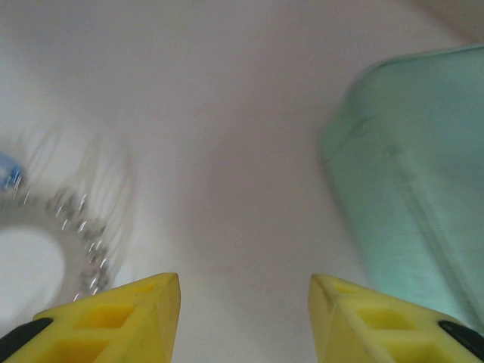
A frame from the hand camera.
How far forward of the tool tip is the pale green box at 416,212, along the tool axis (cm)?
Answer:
~10.6cm.
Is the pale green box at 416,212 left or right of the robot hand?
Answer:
Right.
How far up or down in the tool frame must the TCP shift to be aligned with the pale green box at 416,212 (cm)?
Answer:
3.9cm down.
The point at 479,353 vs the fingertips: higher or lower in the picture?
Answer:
Lower.
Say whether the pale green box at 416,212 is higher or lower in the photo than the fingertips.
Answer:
Higher.
